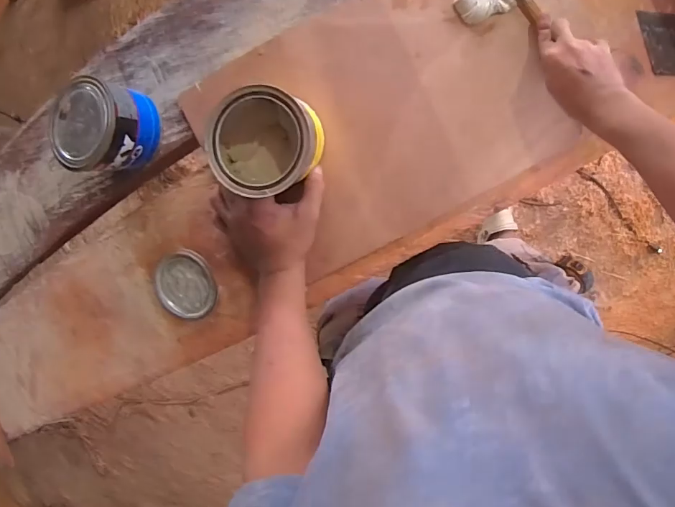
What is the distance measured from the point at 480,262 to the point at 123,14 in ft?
4.859

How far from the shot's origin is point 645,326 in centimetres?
126.4

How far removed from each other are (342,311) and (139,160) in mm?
385

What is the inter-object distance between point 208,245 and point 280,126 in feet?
0.643

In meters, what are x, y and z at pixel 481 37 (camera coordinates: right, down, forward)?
(0.168, -0.262, 0.470)

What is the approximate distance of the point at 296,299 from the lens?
1.601ft

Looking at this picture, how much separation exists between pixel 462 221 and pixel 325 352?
266 millimetres

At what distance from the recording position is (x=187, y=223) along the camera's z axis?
22.04 inches

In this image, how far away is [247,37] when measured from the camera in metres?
0.499

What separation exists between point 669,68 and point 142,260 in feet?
2.583

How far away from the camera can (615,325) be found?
1304 mm

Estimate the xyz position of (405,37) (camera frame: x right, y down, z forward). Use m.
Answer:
(0.074, -0.257, 0.480)

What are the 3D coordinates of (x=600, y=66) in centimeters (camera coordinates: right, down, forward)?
(28.2, -20.1, 38.7)

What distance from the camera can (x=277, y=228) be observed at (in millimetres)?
491

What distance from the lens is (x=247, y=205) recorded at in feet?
1.600

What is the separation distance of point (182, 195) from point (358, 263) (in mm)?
248

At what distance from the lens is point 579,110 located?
41.0cm

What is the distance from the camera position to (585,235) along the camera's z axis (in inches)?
49.07
